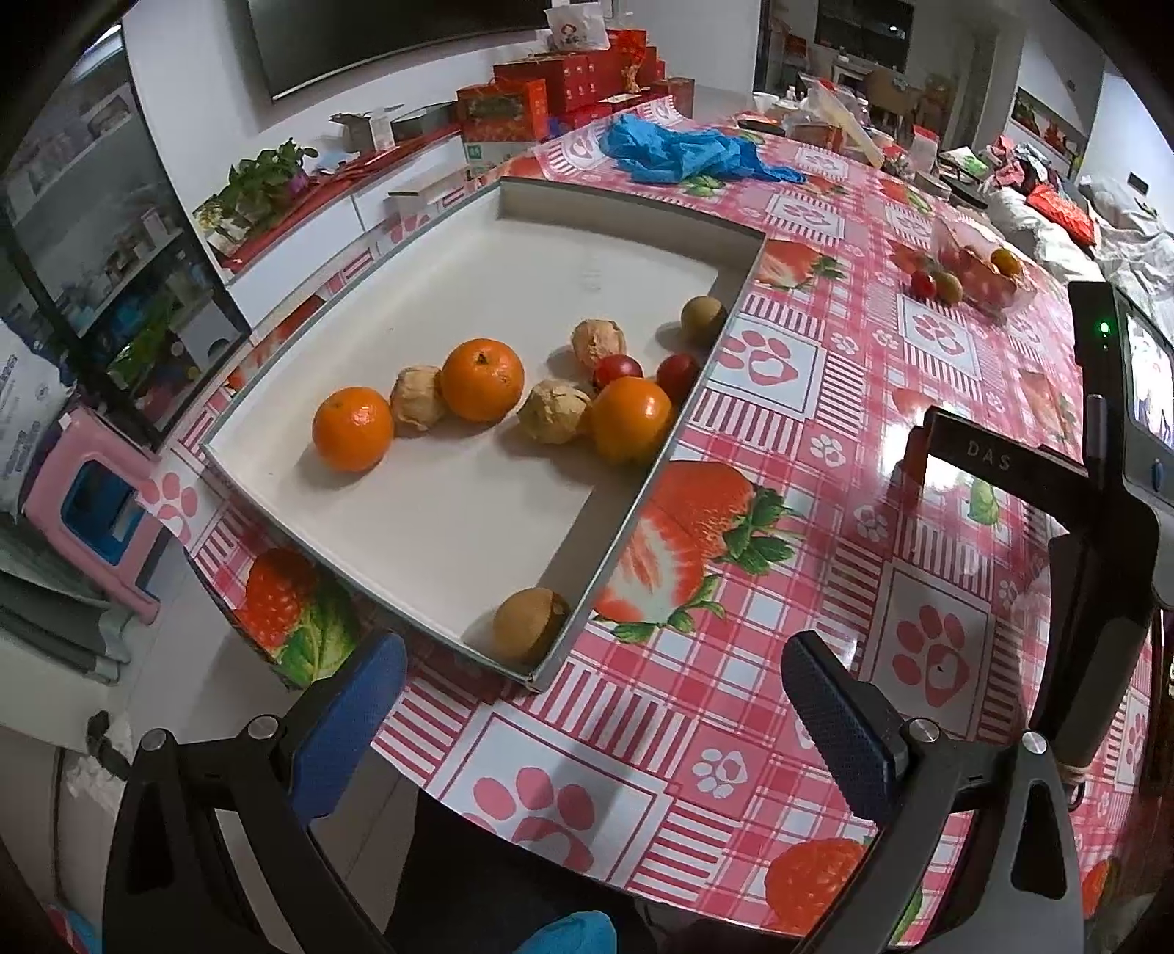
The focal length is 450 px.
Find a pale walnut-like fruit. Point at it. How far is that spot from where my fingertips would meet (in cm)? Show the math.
Where the fingertips would meet: at (590, 620), depth ≈ 13.1 cm
Pale walnut-like fruit: at (552, 412), depth ≈ 17.9 cm
Ahead = object depth - fingertip depth = 17.9 - 13.1 = 4.8 cm
Right of the fingertips ≈ -1.5 cm
Down from the fingertips ≈ -7.1 cm
Distance = √(ahead² + right² + down²) = √(4.8² + (-1.5)² + (-7.1)²) = 8.7 cm
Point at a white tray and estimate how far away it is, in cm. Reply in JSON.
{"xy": [467, 514], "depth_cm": 18.3}
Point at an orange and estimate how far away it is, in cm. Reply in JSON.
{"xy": [352, 422], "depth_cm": 17.2}
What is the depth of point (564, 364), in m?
0.222
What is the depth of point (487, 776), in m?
0.134
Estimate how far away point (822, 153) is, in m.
0.443
